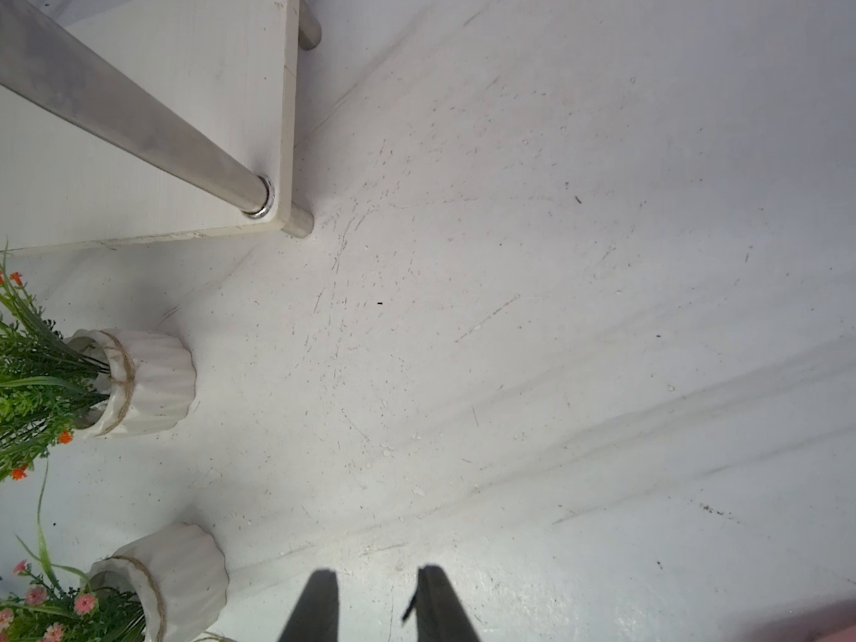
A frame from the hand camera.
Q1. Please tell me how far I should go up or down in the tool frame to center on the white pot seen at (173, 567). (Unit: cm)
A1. Down by 21.3 cm.

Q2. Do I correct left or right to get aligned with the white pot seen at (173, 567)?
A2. Left.

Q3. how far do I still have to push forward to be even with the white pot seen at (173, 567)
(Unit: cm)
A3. 17.1 cm.

